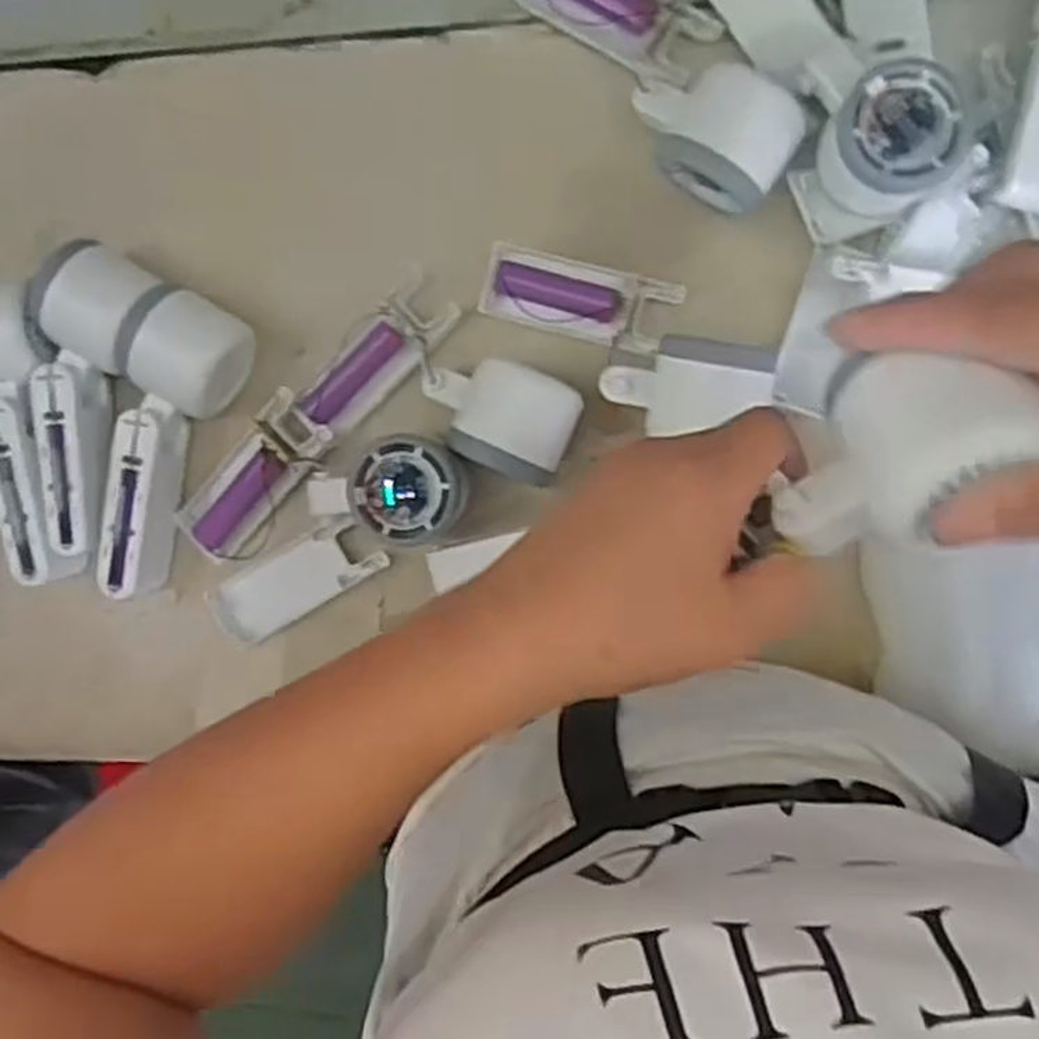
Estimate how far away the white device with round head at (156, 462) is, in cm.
55.7
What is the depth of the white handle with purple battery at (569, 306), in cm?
53.7
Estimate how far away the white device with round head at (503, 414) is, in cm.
53.4
